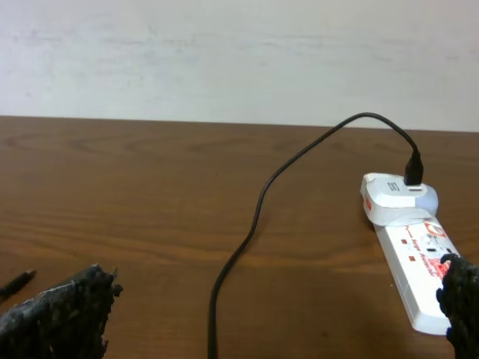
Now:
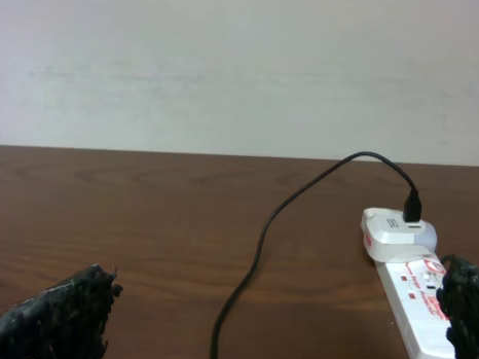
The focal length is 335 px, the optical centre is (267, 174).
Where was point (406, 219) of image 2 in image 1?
[407, 183]
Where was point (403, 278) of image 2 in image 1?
[403, 241]
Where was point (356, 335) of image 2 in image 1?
[355, 297]
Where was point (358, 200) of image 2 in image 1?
[357, 166]
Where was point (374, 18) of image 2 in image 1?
out of view
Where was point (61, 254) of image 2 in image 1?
[55, 222]
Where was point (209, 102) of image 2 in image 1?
[203, 67]
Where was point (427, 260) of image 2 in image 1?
[427, 224]
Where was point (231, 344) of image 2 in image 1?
[230, 306]
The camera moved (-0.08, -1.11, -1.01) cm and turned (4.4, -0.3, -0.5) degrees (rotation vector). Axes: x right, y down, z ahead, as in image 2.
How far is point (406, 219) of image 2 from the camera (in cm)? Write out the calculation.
In image 1: (407, 183)
Lens distortion: small
Without the rotation = (407, 183) rotated by (-4.4, 0.3, 0.5) degrees = (410, 210)
Disparity in y = 210 - 219 = -9 px, too small to triangulate
Depth ≈ 34.9 cm
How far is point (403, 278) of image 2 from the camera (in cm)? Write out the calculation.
In image 1: (403, 241)
Lens distortion: small
Without the rotation = (403, 241) rotated by (-4.4, 0.3, 0.5) degrees = (407, 270)
Disparity in y = 270 - 278 = -8 px, too small to triangulate
Depth ≈ 32.1 cm
